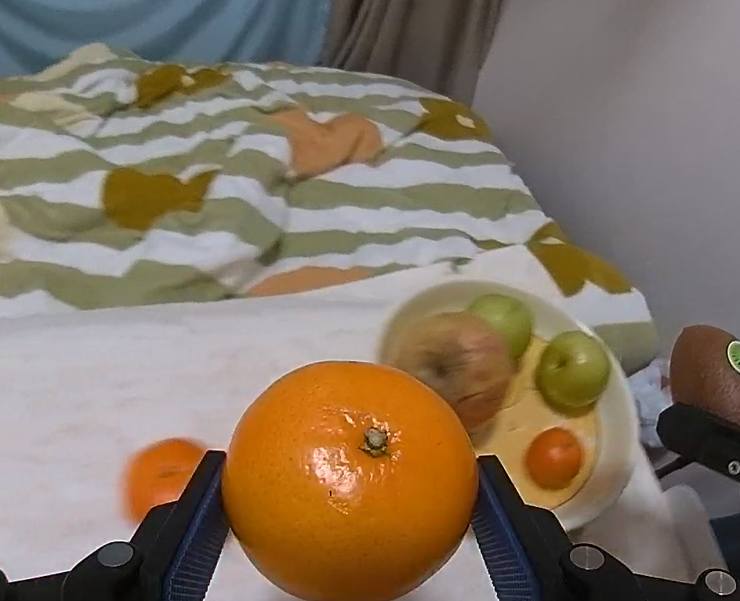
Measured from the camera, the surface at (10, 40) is 38.3 inches away.
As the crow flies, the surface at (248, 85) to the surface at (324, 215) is 17.7 inches.
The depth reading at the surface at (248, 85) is 38.4 inches.
